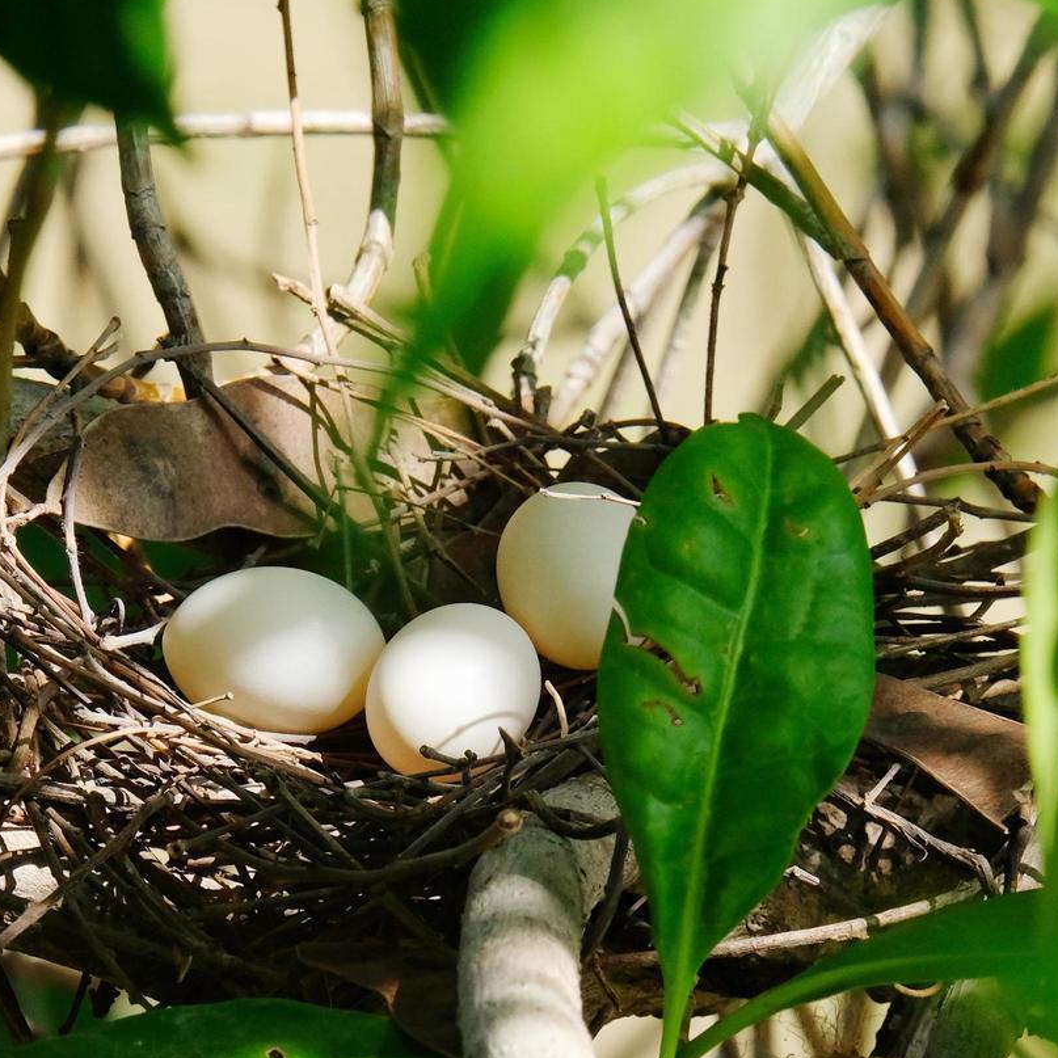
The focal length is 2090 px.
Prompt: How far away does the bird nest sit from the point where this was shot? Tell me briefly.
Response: Maybe 27.0 cm.

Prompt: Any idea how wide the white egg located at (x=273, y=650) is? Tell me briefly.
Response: That'd be about 2.3 cm.

